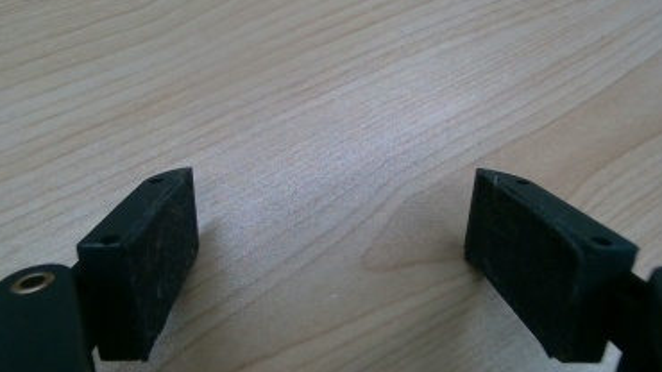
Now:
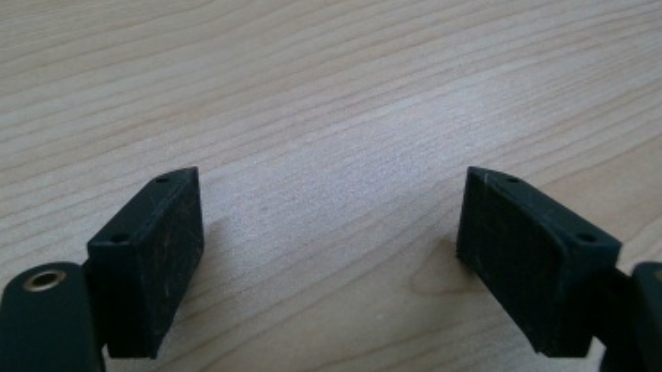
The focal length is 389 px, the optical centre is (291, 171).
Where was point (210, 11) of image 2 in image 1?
[152, 11]
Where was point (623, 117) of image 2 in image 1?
[557, 84]
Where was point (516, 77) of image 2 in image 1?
[456, 54]
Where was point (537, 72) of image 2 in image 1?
[476, 47]
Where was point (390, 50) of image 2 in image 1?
[334, 37]
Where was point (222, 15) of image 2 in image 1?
[165, 14]
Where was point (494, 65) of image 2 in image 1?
[435, 43]
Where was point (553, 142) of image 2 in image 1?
[494, 113]
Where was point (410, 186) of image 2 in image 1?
[359, 167]
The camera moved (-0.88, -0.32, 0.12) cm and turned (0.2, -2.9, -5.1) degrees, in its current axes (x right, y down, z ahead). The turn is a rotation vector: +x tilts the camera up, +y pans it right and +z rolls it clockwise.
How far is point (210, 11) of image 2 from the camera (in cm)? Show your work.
Same point in image 1: (152, 11)
Lens distortion: small
With the camera's turn undone = (152, 11) rotated by (-0.2, 2.9, 5.1) degrees = (188, 4)
Parallax in x = 188 - 210 = -22 px
Pixels from centre = 188 - 291 = -103 px
Depth = (focal length * move right - pixels from centre * move ahead) / parallax = (389 * (-0.88) - (-103) * 0.12) / (-22) = (-342.32 - (-12.36)) / (-22) = -329.96 / (-22) = 15.0 cm
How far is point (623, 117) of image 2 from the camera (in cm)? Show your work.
Same point in image 1: (557, 84)
Lens distortion: small
With the camera's turn undone = (557, 84) rotated by (-0.2, 2.9, 5.1) degrees = (594, 108)
Parallax in x = 594 - 623 = -29 px
Pixels from centre = 594 - 291 = 303 px
Depth = (focal length * move right - pixels from centre * move ahead) / parallax = (389 * (-0.88) - 303 * 0.12) / (-29) = (-342.32 - 36.36) / (-29) = -378.68 / (-29) = 13.1 cm
